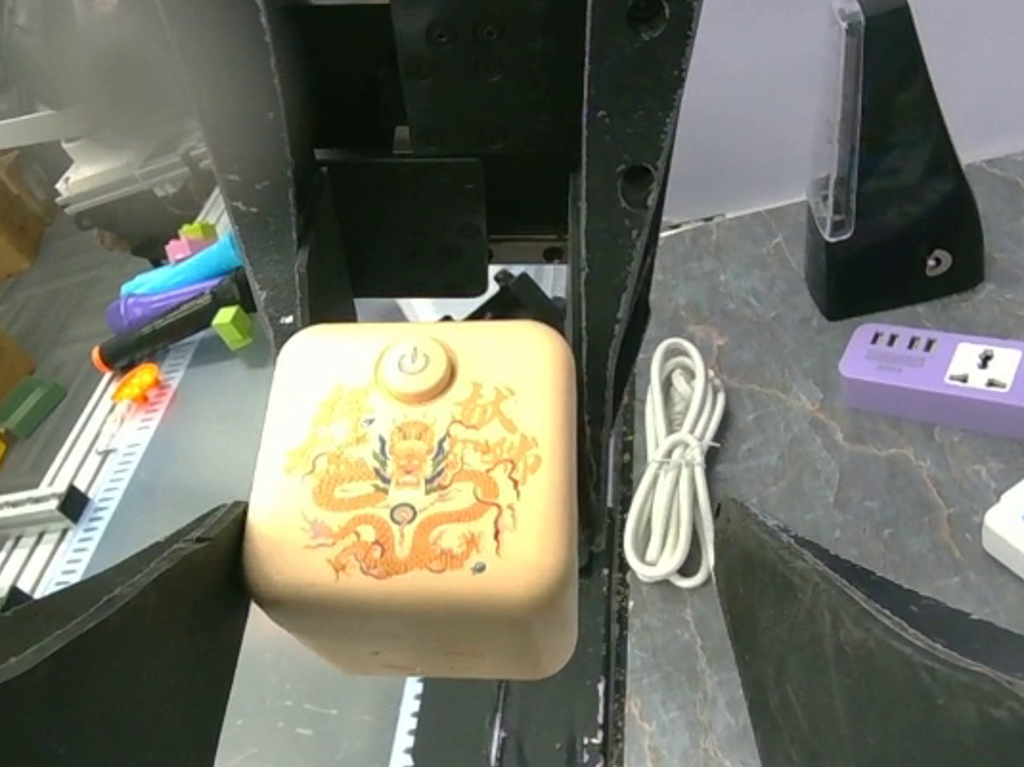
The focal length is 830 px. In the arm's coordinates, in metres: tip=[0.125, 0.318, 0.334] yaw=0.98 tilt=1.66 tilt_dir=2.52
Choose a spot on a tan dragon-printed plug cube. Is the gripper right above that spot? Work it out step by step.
Tan dragon-printed plug cube: at (408, 551)
Where the gripper would land: (485, 516)
Offset right in the picture ≈ -0.008 m
Offset up in the picture ≈ -0.015 m
Picture right, in the arm's axes = (cos(yaw), sin(yaw)) = (cos(0.98), sin(0.98)) = (0.557, 0.830)
Picture up, in the arm's axes = (-sin(yaw), cos(yaw)) = (-0.830, 0.557)
Move = offset right * picture right + offset up * picture up = -0.008 * (0.557, 0.830) + (-0.015) * (-0.830, 0.557) = (0.008, -0.015) m
Goal = tip + move = (0.125, 0.318) + (0.008, -0.015) = (0.133, 0.303) m
Distance to move = sqrt(0.008^2 + (-0.015)^2) = 0.017 m
Lined up (within 0.02 m)? 0.017 < 0.02, so yes
